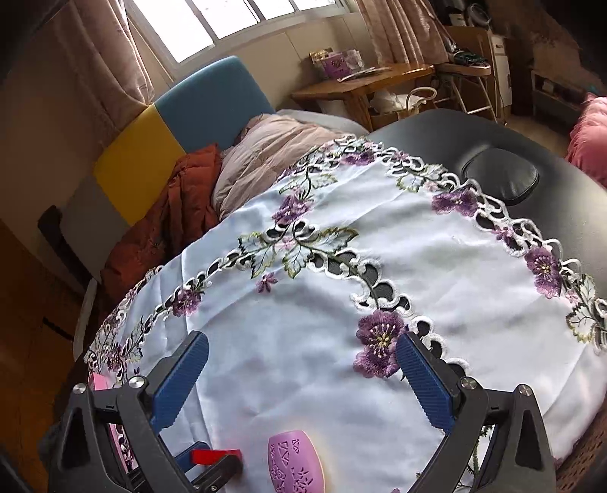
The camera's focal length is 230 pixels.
> is the camera less than 43cm away from the rust-coloured jacket at (170, 225)
True or false?
False
> Along the viewing direction, how far away is the surface at (218, 130)? A rough figure will do.
Around 72cm
> Where along the depth axis is the wooden desk at (364, 84), counting from the camera? A rough figure will do.
Around 59cm
> How distant is the rust-coloured jacket at (170, 225) from the red block at (214, 456)? A rough figure will do.
Around 58cm
> Please give distance of the surface at (452, 310) from the wooden desk at (364, 84). A rough figure will do.
Around 78cm
> Find the distance between the red block at (214, 456) and the camera. A rough figure will do.
Around 15cm
